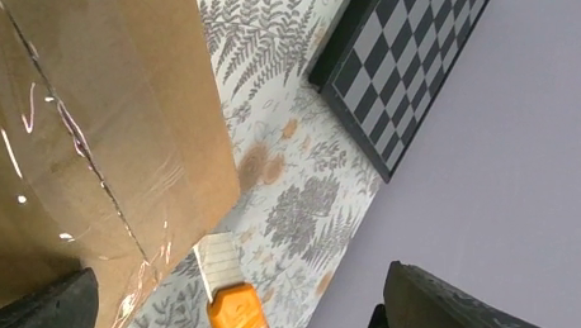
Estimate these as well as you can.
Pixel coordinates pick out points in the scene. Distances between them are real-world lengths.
distance from the spot at pixel x=230, y=89 to the spot at pixel x=183, y=175 is roughly 22.9 cm
The range offset of the spot at pixel x=445, y=120 beyond the spot at pixel x=230, y=89 is 41.4 cm.
Behind the spot at pixel x=9, y=170, at a greater camera distance, sits the spot at pixel x=183, y=175, by 5.3 cm.
